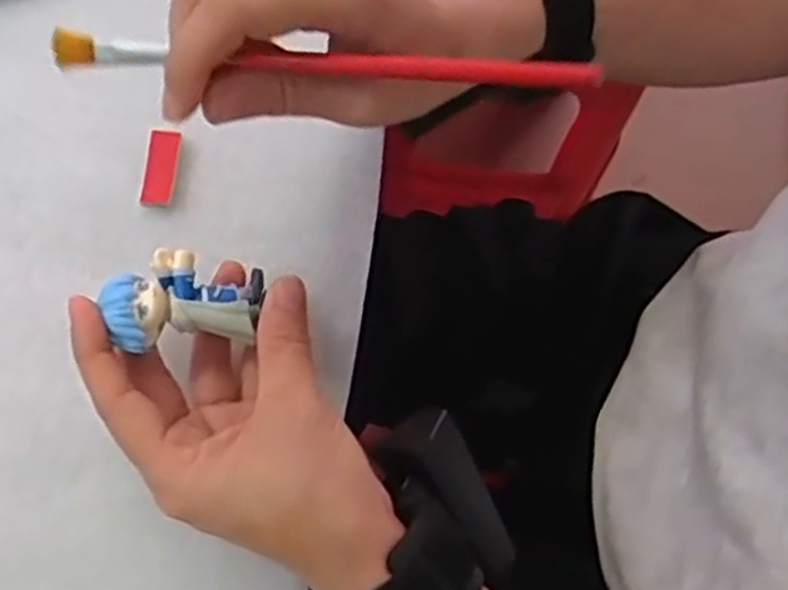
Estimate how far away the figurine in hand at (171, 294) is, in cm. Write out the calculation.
Edges: (96, 304), (265, 290)
Actual span across the line of sight ≈ 6.3 cm
Span in pixels = √((265 − 96)² + (304 − 290)²) = 170 px
Focal length ≈ 820 px
Distance from the camera = focal length × actual span / span in pixels = 820 × 6.3 / 170 = 30.4 cm
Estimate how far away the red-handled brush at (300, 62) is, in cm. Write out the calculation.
Edges: (50, 45), (603, 73)
Actual span across the line of sight ≈ 17.0 cm
Span in pixels = √((603 − 50)² + (73 − 45)²) = 554 px
Distance from the camera = focal length × actual span / span in pixels = 820 × 17.0 / 554 = 25.2 cm
